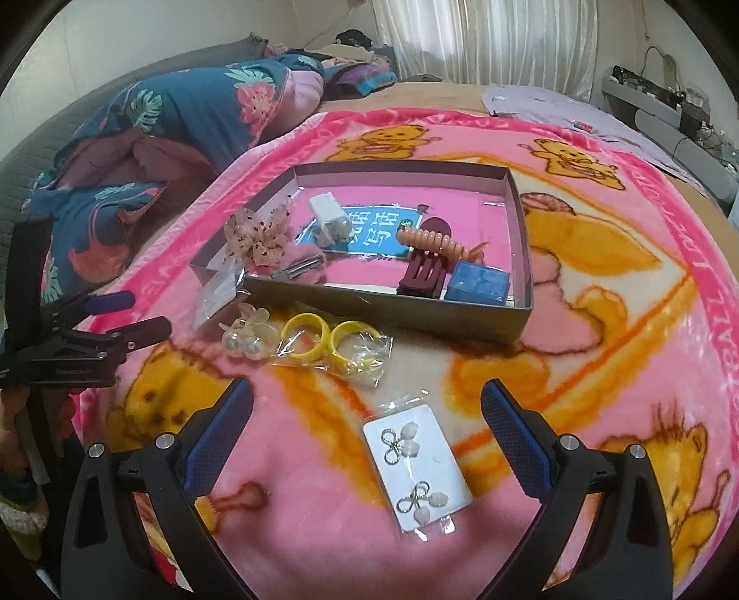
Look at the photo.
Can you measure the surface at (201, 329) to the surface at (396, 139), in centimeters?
48.4
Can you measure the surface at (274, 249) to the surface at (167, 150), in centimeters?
46.4
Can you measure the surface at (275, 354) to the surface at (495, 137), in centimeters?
56.1
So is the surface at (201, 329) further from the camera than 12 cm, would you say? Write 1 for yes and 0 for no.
1
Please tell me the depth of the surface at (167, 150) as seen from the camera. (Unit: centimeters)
42.8
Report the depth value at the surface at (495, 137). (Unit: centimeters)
45.9
